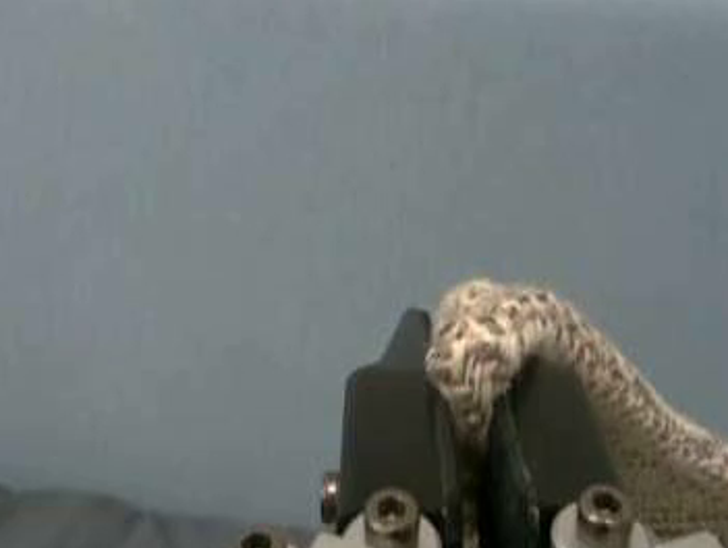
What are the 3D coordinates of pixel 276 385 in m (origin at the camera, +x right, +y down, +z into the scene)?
(-0.073, 0.071, 0.561)

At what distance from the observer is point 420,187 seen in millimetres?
507

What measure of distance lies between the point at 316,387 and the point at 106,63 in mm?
241

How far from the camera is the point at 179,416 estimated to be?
0.575 m

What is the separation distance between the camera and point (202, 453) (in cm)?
58.4

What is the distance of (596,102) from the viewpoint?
485mm

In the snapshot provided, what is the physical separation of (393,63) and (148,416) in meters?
0.303

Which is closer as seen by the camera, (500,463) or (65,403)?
(500,463)

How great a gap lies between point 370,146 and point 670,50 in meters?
0.217

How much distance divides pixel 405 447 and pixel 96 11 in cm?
45.6

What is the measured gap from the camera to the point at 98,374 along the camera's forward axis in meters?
0.566

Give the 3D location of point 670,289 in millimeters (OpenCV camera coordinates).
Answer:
(241, 10, 520)

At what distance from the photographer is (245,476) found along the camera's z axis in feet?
1.931

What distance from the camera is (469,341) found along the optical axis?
118 mm

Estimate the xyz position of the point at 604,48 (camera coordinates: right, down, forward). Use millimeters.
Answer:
(169, -117, 478)

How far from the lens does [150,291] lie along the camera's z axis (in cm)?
54.2

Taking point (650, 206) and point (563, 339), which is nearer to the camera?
point (563, 339)

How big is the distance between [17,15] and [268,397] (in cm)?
27.8

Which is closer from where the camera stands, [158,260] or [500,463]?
[500,463]

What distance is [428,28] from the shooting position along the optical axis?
0.479m

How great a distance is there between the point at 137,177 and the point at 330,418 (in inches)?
8.26
